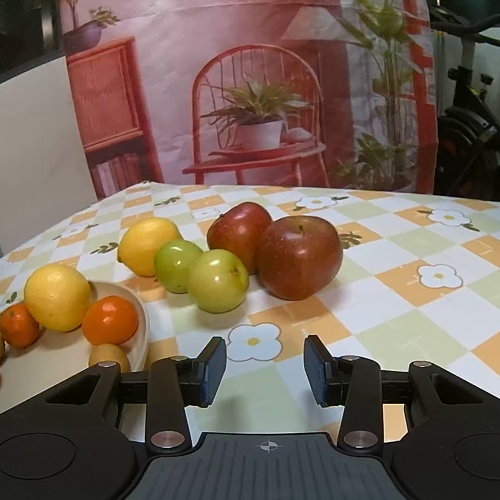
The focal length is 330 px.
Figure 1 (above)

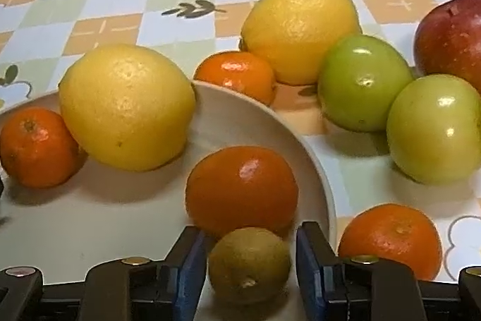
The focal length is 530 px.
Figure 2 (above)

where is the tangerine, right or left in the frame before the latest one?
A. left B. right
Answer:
A
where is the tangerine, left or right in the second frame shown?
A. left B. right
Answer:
B
